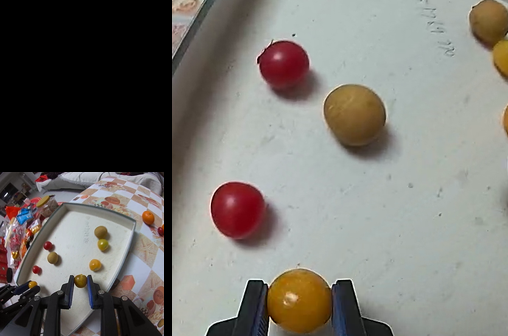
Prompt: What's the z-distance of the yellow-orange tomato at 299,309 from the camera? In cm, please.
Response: About 10.6 centimetres

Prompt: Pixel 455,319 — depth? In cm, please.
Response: About 15.0 centimetres

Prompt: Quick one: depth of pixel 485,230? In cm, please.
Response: About 16.8 centimetres

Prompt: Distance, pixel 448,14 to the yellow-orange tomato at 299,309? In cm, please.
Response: About 19.8 centimetres

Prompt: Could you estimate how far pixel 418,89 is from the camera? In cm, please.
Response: About 19.0 centimetres

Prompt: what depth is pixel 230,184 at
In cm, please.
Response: About 13.7 centimetres

